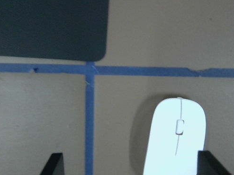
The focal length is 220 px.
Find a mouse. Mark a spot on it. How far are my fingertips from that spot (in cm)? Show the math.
Where the fingertips would meet: pixel (128, 156), depth ≈ 16.0 cm
Mouse: pixel (175, 144), depth ≈ 22.7 cm
Ahead = object depth - fingertip depth = 22.7 - 16.0 = 6.7 cm
Right of the fingertips ≈ 5.3 cm
Down from the fingertips ≈ 1.1 cm
Straight-line distance = √(ahead² + right² + down²) = √(6.7² + 5.3² + 1.1²) = 8.6 cm
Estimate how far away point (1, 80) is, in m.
0.235
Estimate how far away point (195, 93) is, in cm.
23.7
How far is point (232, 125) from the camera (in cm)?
24.5
